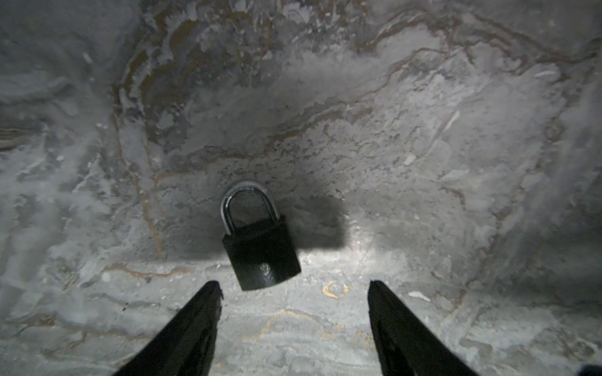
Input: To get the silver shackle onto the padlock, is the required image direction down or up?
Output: down
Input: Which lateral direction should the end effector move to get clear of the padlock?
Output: right
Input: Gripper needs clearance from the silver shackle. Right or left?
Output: right
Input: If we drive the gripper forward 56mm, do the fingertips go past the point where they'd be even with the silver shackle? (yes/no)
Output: yes
